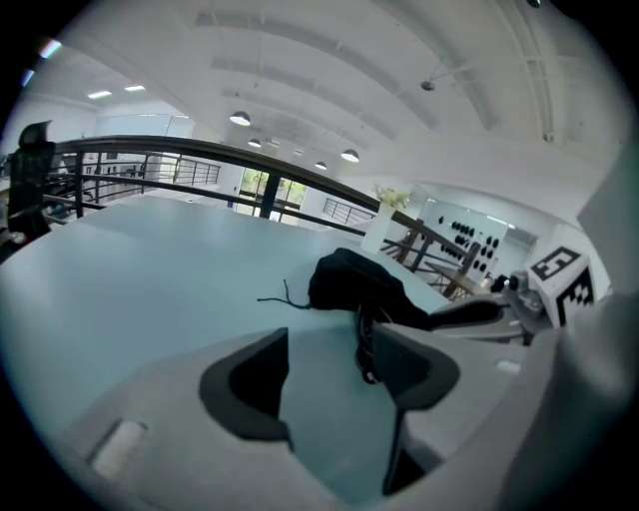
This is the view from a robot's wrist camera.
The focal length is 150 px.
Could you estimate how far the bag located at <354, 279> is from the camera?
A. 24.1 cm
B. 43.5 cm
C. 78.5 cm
A

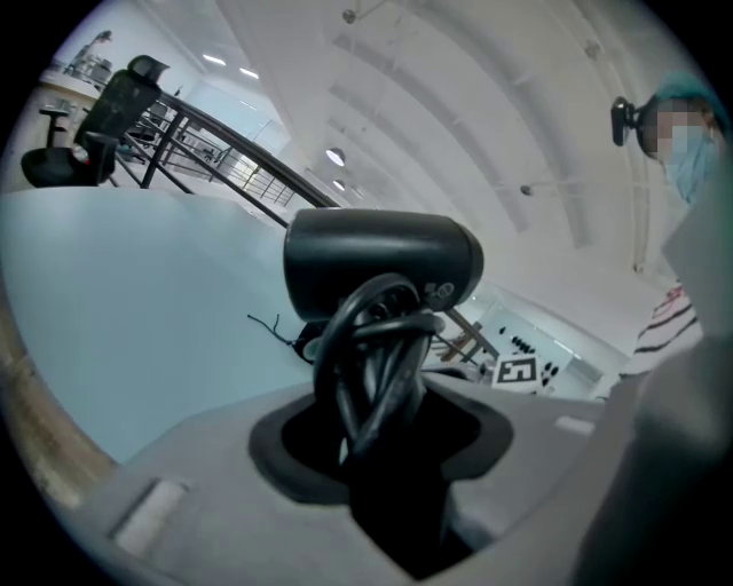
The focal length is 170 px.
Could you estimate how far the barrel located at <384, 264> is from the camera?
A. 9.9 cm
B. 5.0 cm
A

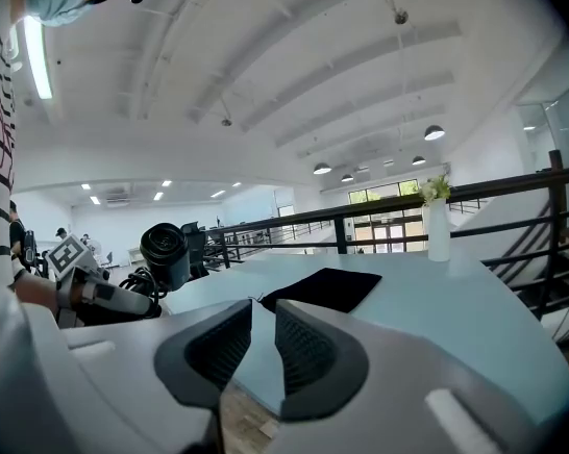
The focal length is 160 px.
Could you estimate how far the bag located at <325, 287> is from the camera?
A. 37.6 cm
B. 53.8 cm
B

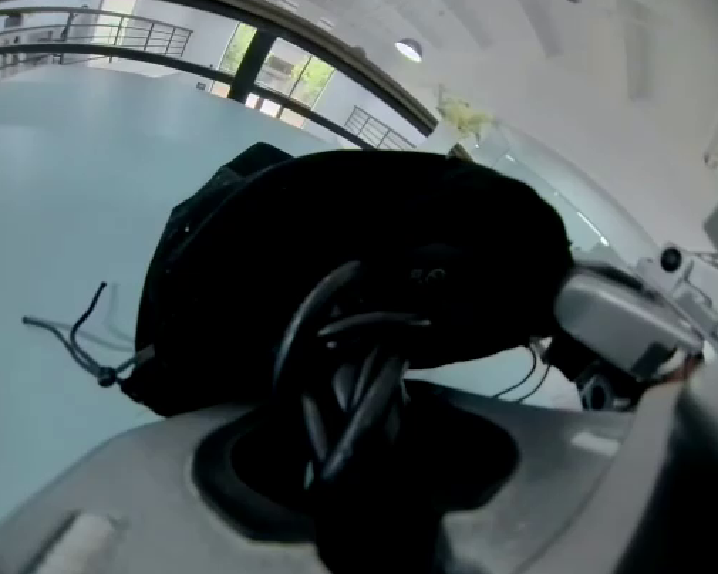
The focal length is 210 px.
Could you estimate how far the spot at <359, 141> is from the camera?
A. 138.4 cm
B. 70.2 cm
B

